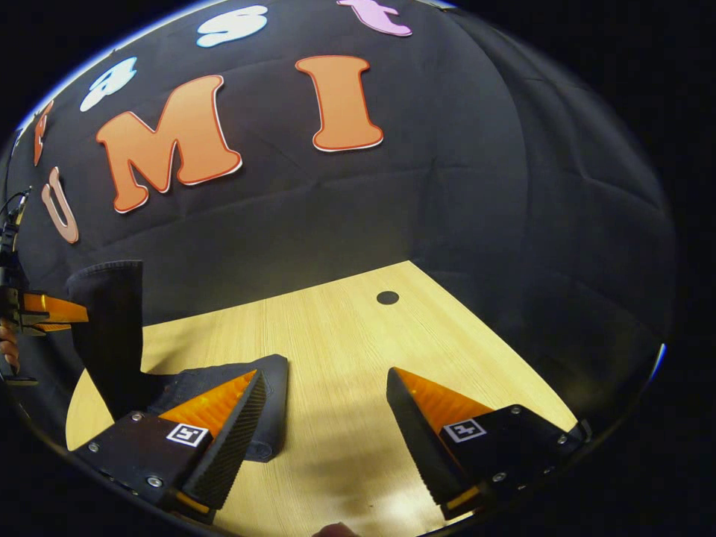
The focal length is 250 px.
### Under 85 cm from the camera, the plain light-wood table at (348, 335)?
Yes

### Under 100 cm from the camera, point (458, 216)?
Yes

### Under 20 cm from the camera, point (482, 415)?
Yes

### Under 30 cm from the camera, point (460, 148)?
No

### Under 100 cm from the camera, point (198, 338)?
Yes

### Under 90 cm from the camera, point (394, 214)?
Yes

